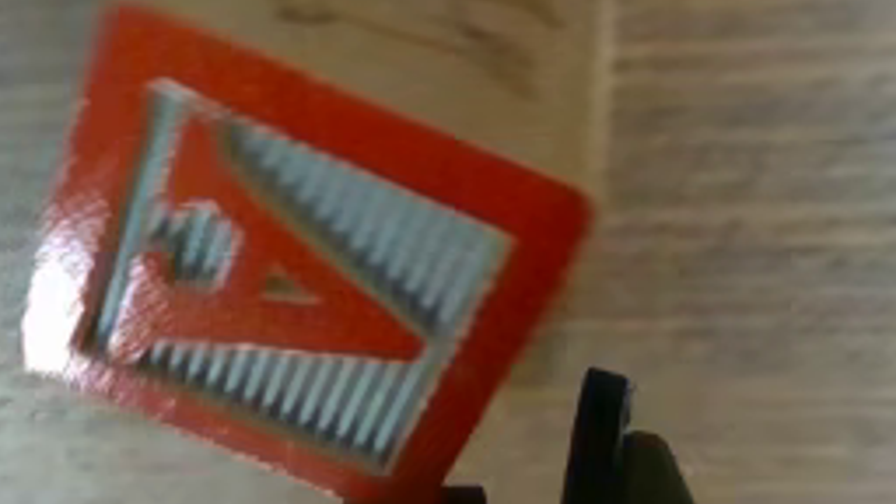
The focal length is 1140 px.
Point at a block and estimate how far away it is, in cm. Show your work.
Pixel: (327, 190)
Endpoints: (85, 80), (565, 276)
Span in pixels = √((565 - 85)² + (276 - 80)²) = 518 px
Actual span ≈ 3.2 cm
Depth = focal length × actual span / span in pixels = 1140 × 3.2 / 518 = 7.0 cm
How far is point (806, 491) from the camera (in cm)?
11.0
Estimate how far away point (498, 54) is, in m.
0.078
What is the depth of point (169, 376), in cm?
7.7
